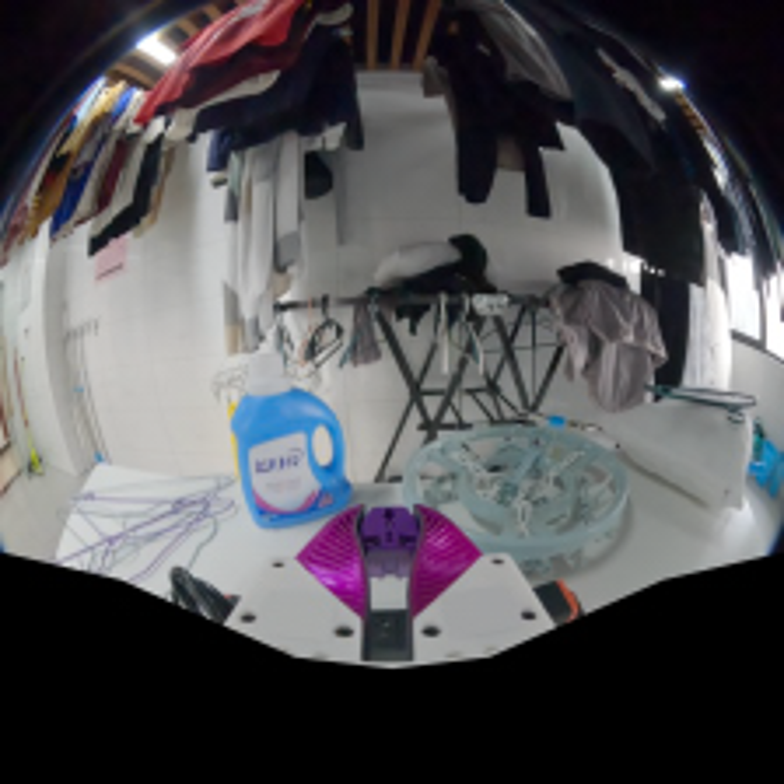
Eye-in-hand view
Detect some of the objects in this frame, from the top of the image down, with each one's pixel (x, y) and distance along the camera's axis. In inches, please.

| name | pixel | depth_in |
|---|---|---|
| black garment | [316, 176] | 38.9 |
| black garment | [579, 271] | 42.7 |
| gray shirt | [614, 337] | 33.3 |
| black folding drying rack | [488, 397] | 60.4 |
| blue detergent bottle | [274, 421] | 13.5 |

